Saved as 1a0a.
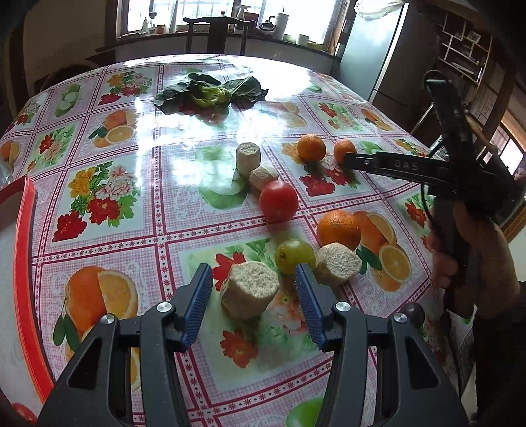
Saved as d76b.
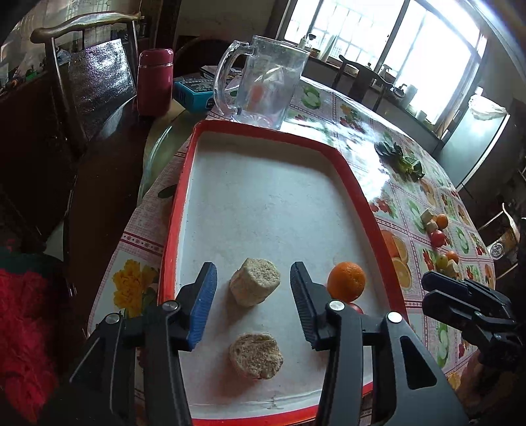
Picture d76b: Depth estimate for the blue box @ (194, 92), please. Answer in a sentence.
The camera is 281 millimeters from the blue box @ (194, 92).
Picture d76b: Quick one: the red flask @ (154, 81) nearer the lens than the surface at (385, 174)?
yes
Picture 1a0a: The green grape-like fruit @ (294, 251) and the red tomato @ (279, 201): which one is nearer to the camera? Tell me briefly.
The green grape-like fruit, by the look of it.
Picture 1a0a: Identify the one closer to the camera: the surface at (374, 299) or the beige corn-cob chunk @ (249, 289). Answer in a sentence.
The beige corn-cob chunk @ (249, 289) sits closer.
